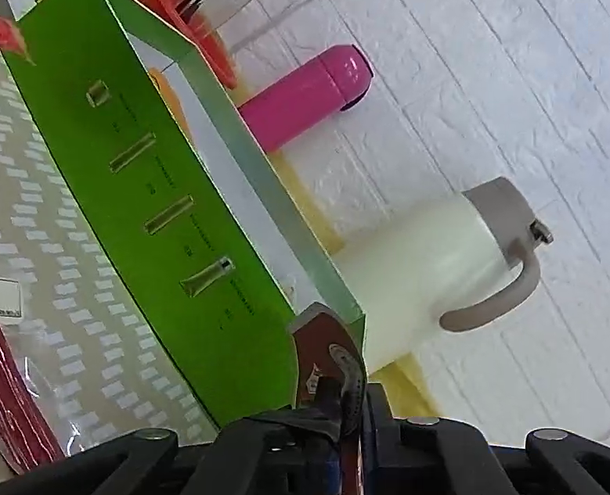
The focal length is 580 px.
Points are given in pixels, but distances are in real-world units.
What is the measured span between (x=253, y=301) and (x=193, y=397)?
0.06 metres

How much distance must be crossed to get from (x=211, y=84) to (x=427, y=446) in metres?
0.44

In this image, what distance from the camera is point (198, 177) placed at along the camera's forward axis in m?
0.28

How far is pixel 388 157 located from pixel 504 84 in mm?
170

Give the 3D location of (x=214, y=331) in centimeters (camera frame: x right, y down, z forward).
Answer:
(-4.5, 4.1, 28.4)

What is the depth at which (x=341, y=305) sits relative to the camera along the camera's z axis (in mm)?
482

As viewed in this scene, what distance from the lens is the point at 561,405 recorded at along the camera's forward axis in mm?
661

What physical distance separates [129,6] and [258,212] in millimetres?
200

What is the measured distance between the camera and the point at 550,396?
2.176 ft

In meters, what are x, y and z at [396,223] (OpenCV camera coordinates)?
(0.095, -0.025, 0.604)

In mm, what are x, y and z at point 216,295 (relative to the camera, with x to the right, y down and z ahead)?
(-43, 23, 283)

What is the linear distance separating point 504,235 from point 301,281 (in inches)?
8.61

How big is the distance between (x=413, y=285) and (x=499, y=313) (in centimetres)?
9.0

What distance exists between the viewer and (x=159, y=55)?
17.89 inches

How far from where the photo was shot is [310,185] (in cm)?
70.4

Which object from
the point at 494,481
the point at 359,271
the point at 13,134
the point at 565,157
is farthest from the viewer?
the point at 565,157

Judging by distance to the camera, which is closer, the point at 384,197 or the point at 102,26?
the point at 102,26

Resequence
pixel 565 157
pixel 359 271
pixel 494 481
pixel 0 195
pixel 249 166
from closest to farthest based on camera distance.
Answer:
pixel 494 481 < pixel 0 195 < pixel 249 166 < pixel 359 271 < pixel 565 157

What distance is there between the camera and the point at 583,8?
63.6 centimetres

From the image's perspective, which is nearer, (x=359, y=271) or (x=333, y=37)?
(x=359, y=271)

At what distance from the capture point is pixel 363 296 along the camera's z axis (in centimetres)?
57.3

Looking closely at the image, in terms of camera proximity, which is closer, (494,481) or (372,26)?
(494,481)

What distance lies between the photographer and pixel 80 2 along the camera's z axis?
0.28 meters
